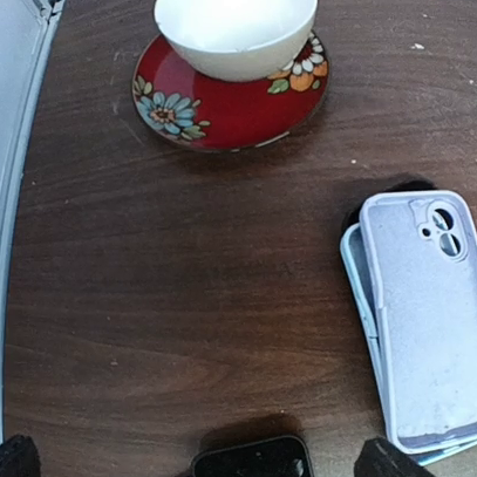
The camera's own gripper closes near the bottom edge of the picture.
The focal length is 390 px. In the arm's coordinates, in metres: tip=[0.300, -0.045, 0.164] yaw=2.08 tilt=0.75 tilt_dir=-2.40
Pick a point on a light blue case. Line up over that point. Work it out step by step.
Light blue case: pixel (353, 259)
Going straight down, the gripper lands at: (249, 415)
Error right in the picture ≈ 0.067 m
Error up in the picture ≈ 0.091 m
Picture right, in the arm's axes = (cos(yaw), sin(yaw)) = (cos(2.08), sin(2.08)) = (-0.487, 0.873)
Picture up, in the arm's axes = (-sin(yaw), cos(yaw)) = (-0.873, -0.487)
Move = error right * picture right + error up * picture up = 0.067 * (-0.487, 0.873) + 0.091 * (-0.873, -0.487) = (-0.112, 0.014) m
New position = tip + move = (0.300, -0.045) + (-0.112, 0.014) = (0.188, -0.031) m
Length of the move = sqrt((-0.112)^2 + 0.014^2) = 0.113 m
Already lined up (within 0.02 m)? 0.113 >= 0.02, so no
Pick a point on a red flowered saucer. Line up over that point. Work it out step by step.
Red flowered saucer: pixel (219, 107)
Going straight down, the gripper lands at: (249, 415)
Error right in the picture ≈ -0.014 m
Error up in the picture ≈ 0.222 m
Picture right, in the arm's axes = (cos(yaw), sin(yaw)) = (cos(2.08), sin(2.08)) = (-0.487, 0.873)
Picture up, in the arm's axes = (-sin(yaw), cos(yaw)) = (-0.873, -0.487)
Move = error right * picture right + error up * picture up = -0.014 * (-0.487, 0.873) + 0.222 * (-0.873, -0.487) = (-0.187, -0.120) m
New position = tip + move = (0.300, -0.045) + (-0.187, -0.120) = (0.113, -0.165) m
Length of the move = sqrt((-0.187)^2 + (-0.120)^2) = 0.222 m
Already lined up (within 0.02 m)? 0.222 >= 0.02, so no
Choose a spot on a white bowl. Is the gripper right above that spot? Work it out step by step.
White bowl: pixel (237, 15)
Going straight down, the gripper lands at: (249, 415)
Error right in the picture ≈ 0.008 m (measured in the arm's xy plane; from this camera angle, the point appears left of the landing spot)
Error up in the picture ≈ 0.298 m
Picture right, in the arm's axes = (cos(yaw), sin(yaw)) = (cos(2.08), sin(2.08)) = (-0.487, 0.873)
Picture up, in the arm's axes = (-sin(yaw), cos(yaw)) = (-0.873, -0.487)
Move = error right * picture right + error up * picture up = 0.008 * (-0.487, 0.873) + 0.298 * (-0.873, -0.487) = (-0.264, -0.138) m
New position = tip + move = (0.300, -0.045) + (-0.264, -0.138) = (0.036, -0.183) m
Length of the move = sqrt((-0.264)^2 + (-0.138)^2) = 0.298 m
Lined up (within 0.02 m)? 0.298 >= 0.02, so no
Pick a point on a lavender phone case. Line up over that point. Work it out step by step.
Lavender phone case: pixel (429, 320)
Going straight down, the gripper lands at: (249, 415)
Error right in the picture ≈ 0.113 m
Error up in the picture ≈ 0.051 m
Picture right, in the arm's axes = (cos(yaw), sin(yaw)) = (cos(2.08), sin(2.08)) = (-0.487, 0.873)
Picture up, in the arm's axes = (-sin(yaw), cos(yaw)) = (-0.873, -0.487)
Move = error right * picture right + error up * picture up = 0.113 * (-0.487, 0.873) + 0.051 * (-0.873, -0.487) = (-0.100, 0.074) m
New position = tip + move = (0.300, -0.045) + (-0.100, 0.074) = (0.200, 0.029) m
Length of the move = sqrt((-0.100)^2 + 0.074^2) = 0.124 m
Already lined up (within 0.02 m)? 0.124 >= 0.02, so no
